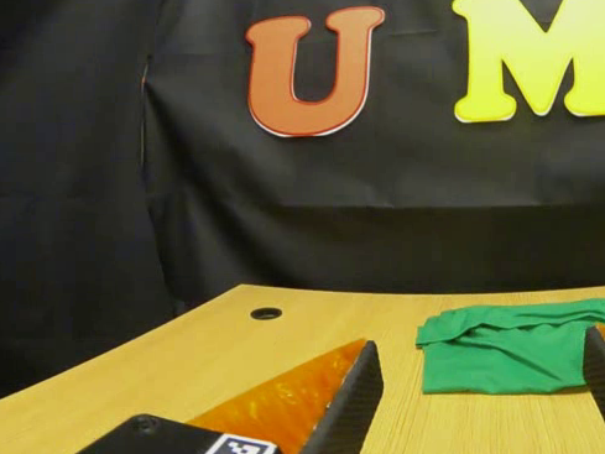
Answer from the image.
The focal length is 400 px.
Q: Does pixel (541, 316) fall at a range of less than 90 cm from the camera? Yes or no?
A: yes
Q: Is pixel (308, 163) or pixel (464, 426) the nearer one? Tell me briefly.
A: Pixel (464, 426).
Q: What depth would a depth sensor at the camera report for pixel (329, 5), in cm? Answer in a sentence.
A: The depth is 69.8 cm.
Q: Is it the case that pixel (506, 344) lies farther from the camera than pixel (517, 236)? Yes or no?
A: no
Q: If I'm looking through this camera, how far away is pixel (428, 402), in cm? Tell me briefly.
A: Approximately 37.8 cm.
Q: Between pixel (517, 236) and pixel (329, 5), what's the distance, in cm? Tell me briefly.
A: ~63.4 cm
